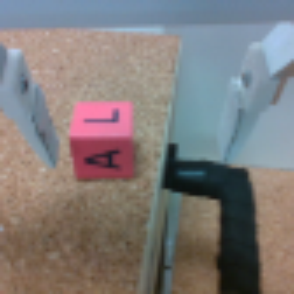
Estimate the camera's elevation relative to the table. 17.6 cm
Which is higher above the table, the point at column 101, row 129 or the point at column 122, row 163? the point at column 101, row 129
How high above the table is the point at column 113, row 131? 3.8 cm
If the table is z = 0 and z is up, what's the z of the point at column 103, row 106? 3.8 cm
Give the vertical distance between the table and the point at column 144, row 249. 0.0 cm
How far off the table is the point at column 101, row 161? 1.9 cm
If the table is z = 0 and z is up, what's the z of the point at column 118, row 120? 3.8 cm
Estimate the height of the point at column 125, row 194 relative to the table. 0.0 cm
